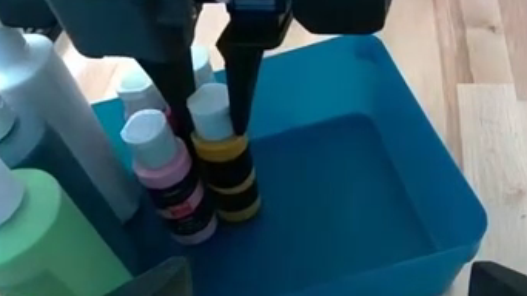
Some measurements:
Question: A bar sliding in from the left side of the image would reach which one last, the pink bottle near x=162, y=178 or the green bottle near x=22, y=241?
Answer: the pink bottle

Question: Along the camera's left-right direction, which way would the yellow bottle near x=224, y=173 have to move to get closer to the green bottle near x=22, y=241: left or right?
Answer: left

